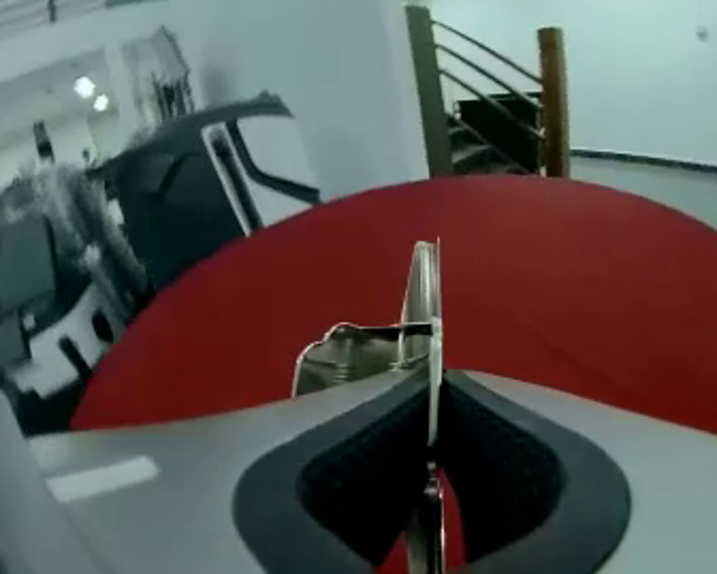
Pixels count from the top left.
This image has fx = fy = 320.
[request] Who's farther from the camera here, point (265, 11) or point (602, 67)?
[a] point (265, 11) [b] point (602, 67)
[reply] [b]
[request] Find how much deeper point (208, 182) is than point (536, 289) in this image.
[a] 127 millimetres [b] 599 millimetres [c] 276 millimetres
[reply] [b]
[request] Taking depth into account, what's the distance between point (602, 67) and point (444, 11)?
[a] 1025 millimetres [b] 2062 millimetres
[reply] [b]
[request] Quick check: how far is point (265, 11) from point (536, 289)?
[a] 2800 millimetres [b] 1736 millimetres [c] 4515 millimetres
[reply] [b]
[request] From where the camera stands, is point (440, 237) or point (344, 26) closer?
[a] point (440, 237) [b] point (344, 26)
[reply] [a]
